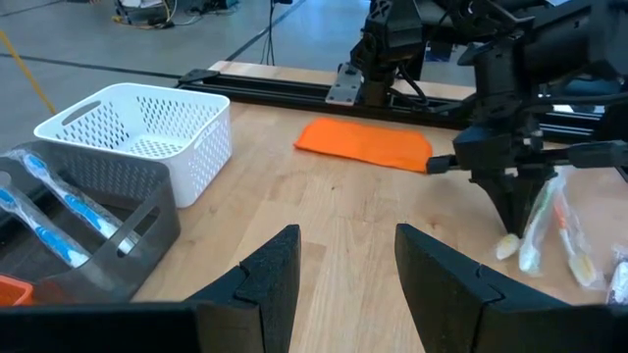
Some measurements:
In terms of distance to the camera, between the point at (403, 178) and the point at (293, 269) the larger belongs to the point at (403, 178).
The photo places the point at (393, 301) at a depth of 0.297m.
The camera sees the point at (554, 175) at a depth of 0.309m.
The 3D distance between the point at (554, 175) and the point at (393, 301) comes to 0.201m.
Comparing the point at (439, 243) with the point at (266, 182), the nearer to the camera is the point at (439, 243).
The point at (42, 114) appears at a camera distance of 2.233m.
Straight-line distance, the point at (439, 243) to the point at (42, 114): 2.961m.
